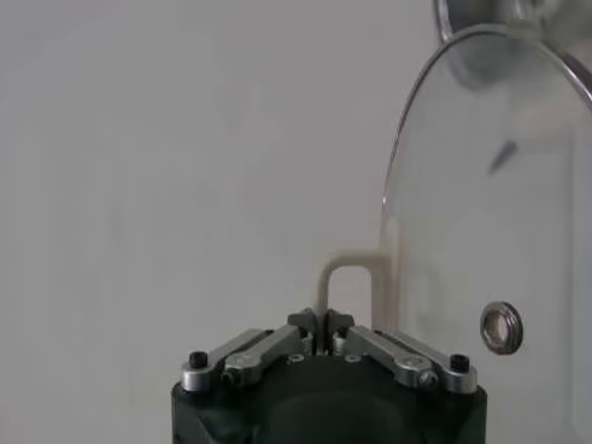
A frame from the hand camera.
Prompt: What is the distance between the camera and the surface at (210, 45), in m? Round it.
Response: 0.54 m.

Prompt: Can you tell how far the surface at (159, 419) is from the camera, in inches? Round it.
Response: 22 in.

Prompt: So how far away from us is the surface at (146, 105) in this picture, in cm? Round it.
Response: 55 cm.

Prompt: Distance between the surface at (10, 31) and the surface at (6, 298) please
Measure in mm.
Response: 383 mm.

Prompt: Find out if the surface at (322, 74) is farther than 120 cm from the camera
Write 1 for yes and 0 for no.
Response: 0

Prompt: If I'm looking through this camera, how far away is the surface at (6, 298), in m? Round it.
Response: 0.58 m.

